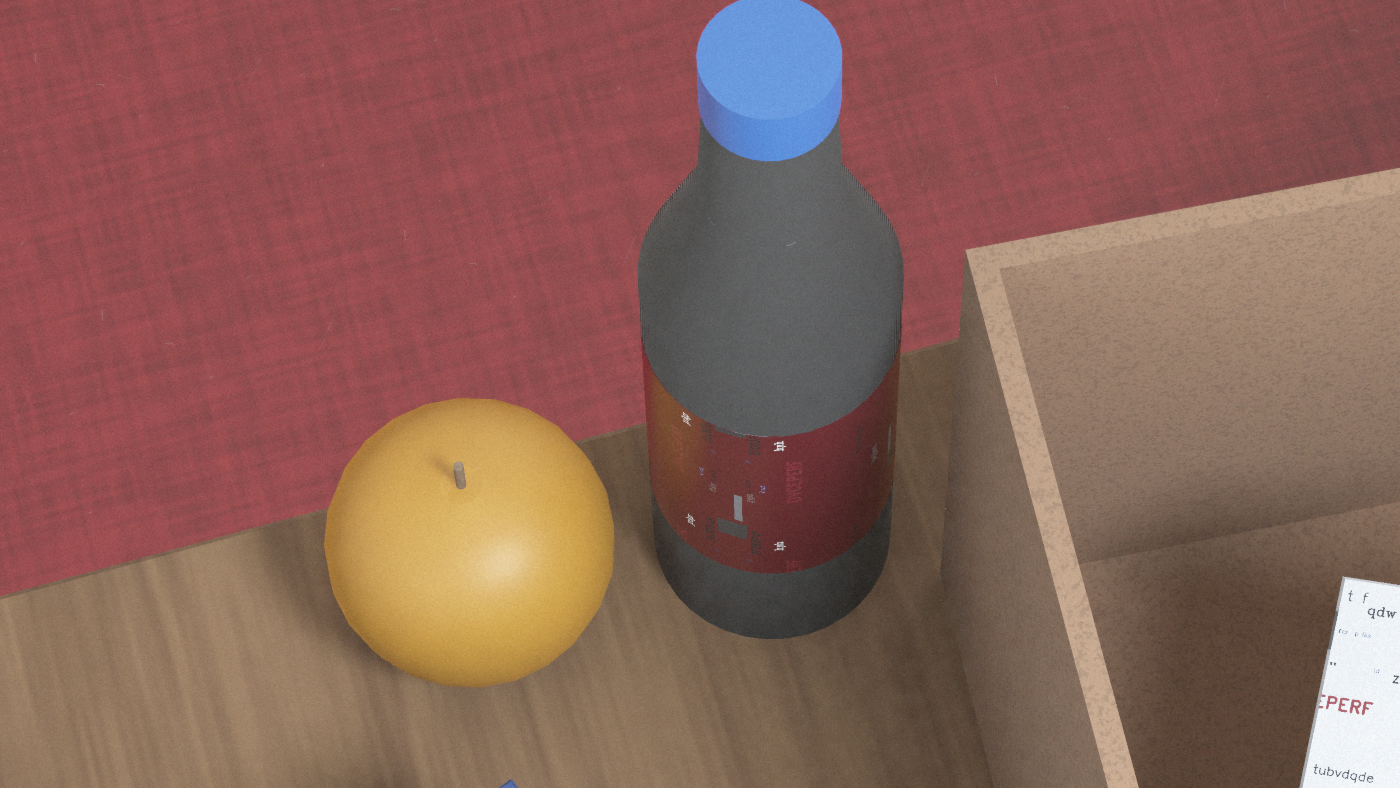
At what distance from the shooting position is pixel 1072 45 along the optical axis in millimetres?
2159

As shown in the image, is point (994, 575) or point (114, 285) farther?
point (114, 285)

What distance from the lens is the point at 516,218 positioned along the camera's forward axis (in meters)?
2.12

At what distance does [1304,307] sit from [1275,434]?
6.5cm

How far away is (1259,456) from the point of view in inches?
41.31

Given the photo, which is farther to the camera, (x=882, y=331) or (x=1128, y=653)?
(x=1128, y=653)

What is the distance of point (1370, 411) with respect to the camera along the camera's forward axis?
3.409 ft

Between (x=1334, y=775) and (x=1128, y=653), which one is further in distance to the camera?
(x=1128, y=653)

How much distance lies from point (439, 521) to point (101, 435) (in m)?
1.07

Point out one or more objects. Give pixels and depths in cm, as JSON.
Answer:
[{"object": "bottle", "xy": [771, 341], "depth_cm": 94.7}]

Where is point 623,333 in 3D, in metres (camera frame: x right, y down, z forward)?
(-0.037, -0.029, 2.090)

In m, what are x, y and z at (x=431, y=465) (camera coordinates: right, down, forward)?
(-0.064, 0.017, 1.032)

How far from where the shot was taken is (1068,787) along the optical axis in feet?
3.07

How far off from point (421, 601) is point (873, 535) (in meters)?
0.11

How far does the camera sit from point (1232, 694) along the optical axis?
1.07m

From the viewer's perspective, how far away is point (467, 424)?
1.04 metres

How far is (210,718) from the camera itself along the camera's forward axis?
1.07 metres

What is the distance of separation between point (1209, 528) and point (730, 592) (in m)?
0.12
